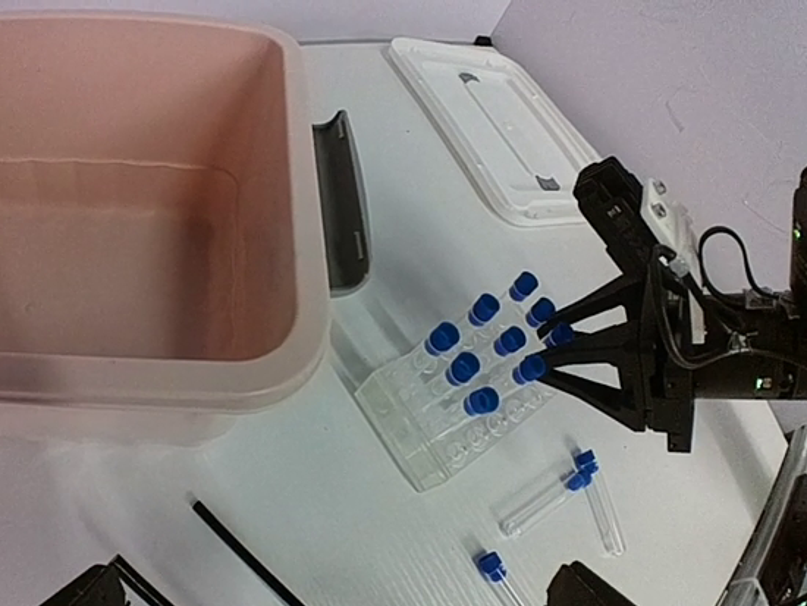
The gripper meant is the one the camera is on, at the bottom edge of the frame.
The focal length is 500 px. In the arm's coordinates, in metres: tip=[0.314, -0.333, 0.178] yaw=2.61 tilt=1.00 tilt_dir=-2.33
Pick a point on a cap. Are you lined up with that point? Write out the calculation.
Cap: at (445, 336)
Going straight down, the gripper lands at: (231, 598)
Offset right in the picture ≈ 0.084 m
Offset up in the picture ≈ 0.124 m
Picture right, in the arm's axes = (cos(yaw), sin(yaw)) = (cos(2.61), sin(2.61)) = (-0.862, 0.507)
Picture up, in the arm's axes = (-sin(yaw), cos(yaw)) = (-0.507, -0.862)
Move = offset right × picture right + offset up × picture up = 0.084 × (-0.862, 0.507) + 0.124 × (-0.507, -0.862) = (-0.135, -0.064) m
Target = tip + move = (0.314, -0.333) + (-0.135, -0.064) = (0.179, -0.397) m
Length of the move = √((-0.135)² + (-0.064)²) = 0.149 m
Lined up (within 0.02 m)? 0.149 ≥ 0.02, so no
